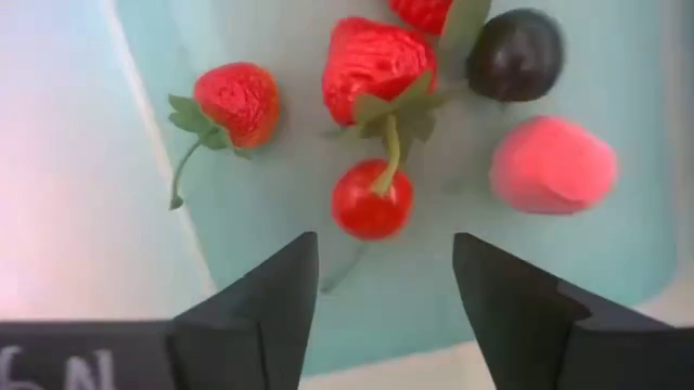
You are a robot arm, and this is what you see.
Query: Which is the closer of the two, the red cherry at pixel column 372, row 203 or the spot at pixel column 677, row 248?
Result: red cherry at pixel column 372, row 203
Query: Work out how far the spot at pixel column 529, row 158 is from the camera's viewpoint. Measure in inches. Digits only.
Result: 4.0
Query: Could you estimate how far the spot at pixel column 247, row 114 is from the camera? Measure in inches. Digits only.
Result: 4.2
